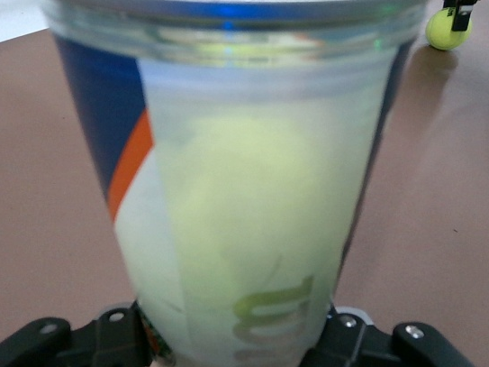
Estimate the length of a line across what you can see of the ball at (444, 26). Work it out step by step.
Real span: about 6.5 cm
Edges: (433, 15), (461, 43)
Span in pixels = sqrt((461 - 433)^2 + (43 - 15)^2) = 40 px
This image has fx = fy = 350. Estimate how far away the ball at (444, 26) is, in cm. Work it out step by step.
Depth = focal length * real span / span in pixels = 350 * 6.5 / 40 = 56.9 cm
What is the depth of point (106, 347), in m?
0.096
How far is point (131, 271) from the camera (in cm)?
11.1
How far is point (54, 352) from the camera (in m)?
0.102
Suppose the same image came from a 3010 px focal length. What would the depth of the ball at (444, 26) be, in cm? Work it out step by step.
Depth = focal length * real span / span in pixels = 3010 * 6.5 / 40 = 489.1 cm
